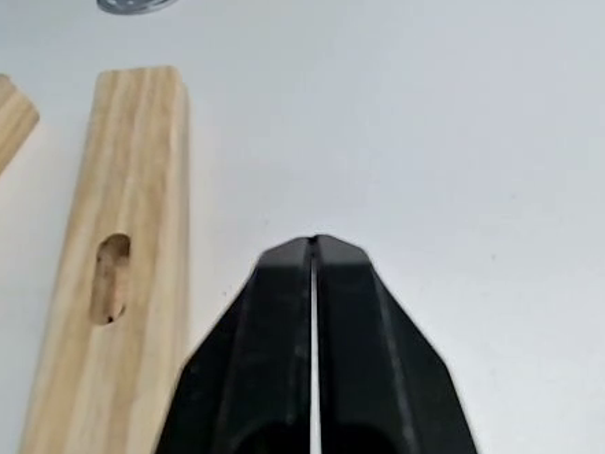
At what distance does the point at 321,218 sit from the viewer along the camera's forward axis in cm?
15.9

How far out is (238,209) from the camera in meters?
0.16

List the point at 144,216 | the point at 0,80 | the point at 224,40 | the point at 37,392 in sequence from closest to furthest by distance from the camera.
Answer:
the point at 37,392
the point at 144,216
the point at 0,80
the point at 224,40

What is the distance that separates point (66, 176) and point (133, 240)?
0.227 ft

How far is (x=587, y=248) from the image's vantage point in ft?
0.48

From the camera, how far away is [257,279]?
3.00 inches

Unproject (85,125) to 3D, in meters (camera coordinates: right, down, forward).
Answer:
(-0.104, -0.049, 0.199)

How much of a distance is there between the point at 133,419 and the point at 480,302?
4.27 inches

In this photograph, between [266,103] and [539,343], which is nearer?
[539,343]

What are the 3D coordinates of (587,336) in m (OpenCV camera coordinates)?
(0.087, 0.034, 0.128)

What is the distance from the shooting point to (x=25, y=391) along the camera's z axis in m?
0.12

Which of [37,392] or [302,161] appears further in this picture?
[302,161]

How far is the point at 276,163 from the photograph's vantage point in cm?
17.8

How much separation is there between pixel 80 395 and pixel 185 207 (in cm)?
7.4

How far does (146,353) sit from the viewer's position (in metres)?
0.11

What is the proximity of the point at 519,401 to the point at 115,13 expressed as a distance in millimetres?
299

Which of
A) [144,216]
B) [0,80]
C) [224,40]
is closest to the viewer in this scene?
[144,216]

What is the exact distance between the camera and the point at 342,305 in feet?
0.23

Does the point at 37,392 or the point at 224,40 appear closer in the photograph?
the point at 37,392

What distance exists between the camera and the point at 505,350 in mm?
126

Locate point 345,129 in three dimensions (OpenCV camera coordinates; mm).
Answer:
(19, -44, 190)

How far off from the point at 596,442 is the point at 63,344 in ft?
0.48

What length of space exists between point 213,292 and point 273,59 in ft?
0.47
